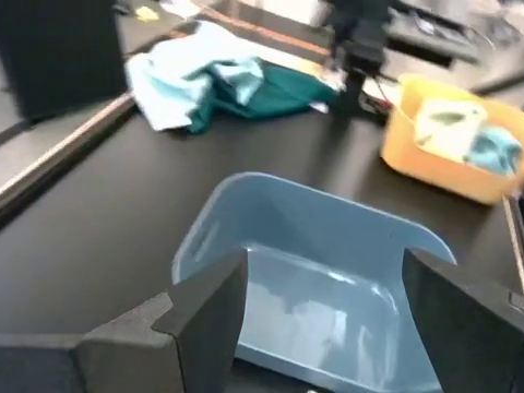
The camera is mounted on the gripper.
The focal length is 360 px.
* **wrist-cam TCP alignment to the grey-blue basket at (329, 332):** 0.031 m right, 0.243 m down
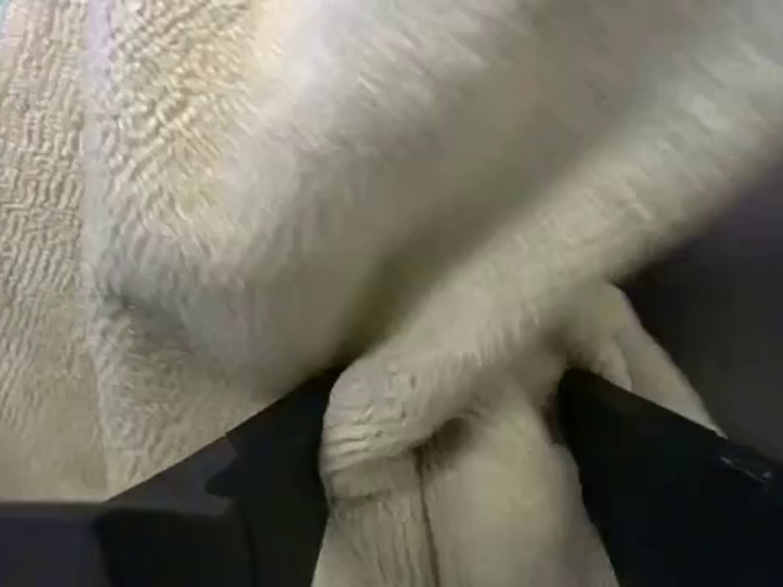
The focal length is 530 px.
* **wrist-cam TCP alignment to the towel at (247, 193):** 0.037 m left, 0.042 m up
